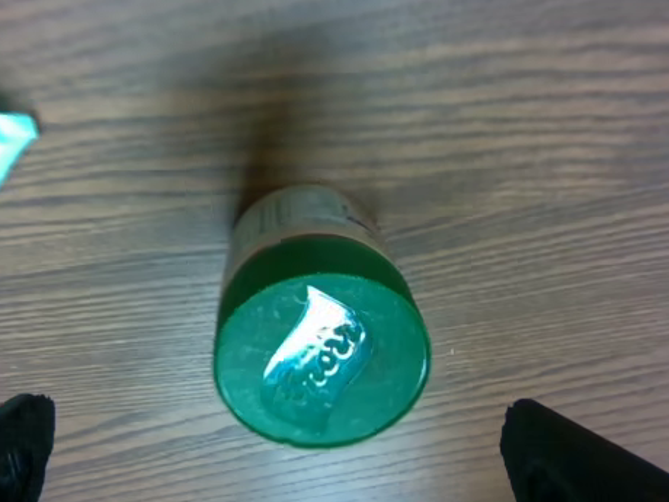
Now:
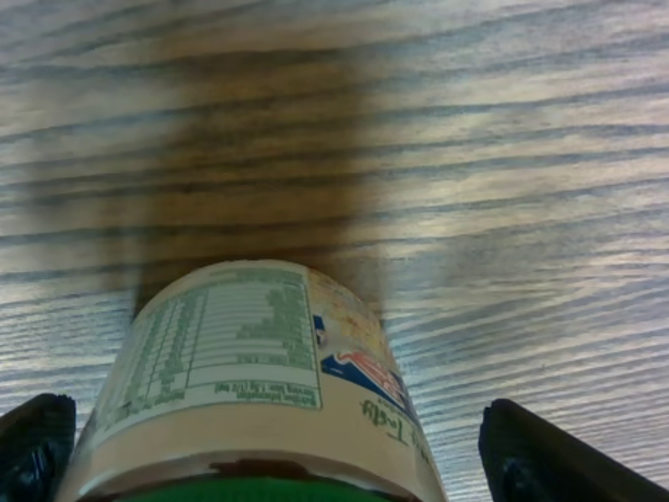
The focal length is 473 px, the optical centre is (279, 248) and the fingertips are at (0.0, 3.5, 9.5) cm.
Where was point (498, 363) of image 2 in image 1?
[443, 255]
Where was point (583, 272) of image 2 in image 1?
[489, 200]
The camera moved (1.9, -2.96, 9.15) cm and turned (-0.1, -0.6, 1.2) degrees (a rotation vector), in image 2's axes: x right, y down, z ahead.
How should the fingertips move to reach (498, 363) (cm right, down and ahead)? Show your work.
Match in image 1: (443, 255)
Lens distortion: small
Without the rotation = (443, 255) rotated by (0.1, 0.6, -1.2) degrees = (449, 251)
Parallax in y = 251 - 363 = -112 px
Pixels from centre = 251 - 248 = 3 px
Depth = (focal length * move down - pixels from centre * move ahead) / parallax = (473 * (-2.96) - 3 * 9.15) / (-112) = (-1400.08 - 27.45) / (-112) = -1427.53 / (-112) = 12.7 cm
Right of the camera = (x - centre x) * depth / focal length = (498 - 279) * 12.7 / 473 = 5.9 cm
Down from the camera = (y - centre y) * depth / focal length = (363 - 248) * 12.7 / 473 = 3.1 cm
Offset = (right, down, depth) - fingertips = (5.9, 3.1, 12.7) - (0.0, 3.5, 9.5) = (5.9, -0.4, 3.2) cm
Between the fingers? no
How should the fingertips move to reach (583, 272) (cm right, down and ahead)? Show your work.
Match in image 1: (489, 200)
Lens distortion: small
Without the rotation = (489, 200) rotated by (0.1, 0.6, -1.2) degrees = (494, 194)
Parallax in x = 494 - 583 = -89 px
Pixels from centre = 494 - 279 = 215 px
Depth = (focal length * move right - pixels from centre * move ahead) / parallax = (473 * 1.9 - 215 * 9.15) / (-89) = (898.7 - 1967.25) / (-89) = -1068.55 / (-89) = 12.0 cm
Right of the camera = (x - centre x) * depth / focal length = (583 - 279) * 12.0 / 473 = 7.7 cm
Down from the camera = (y - centre y) * depth / focal length = (272 - 248) * 12.0 / 473 = 0.6 cm
Offset = (right, down, depth) - fingertips = (7.7, 0.6, 12.0) - (0.0, 3.5, 9.5) = (7.7, -2.9, 2.5) cm
Between the fingers? no
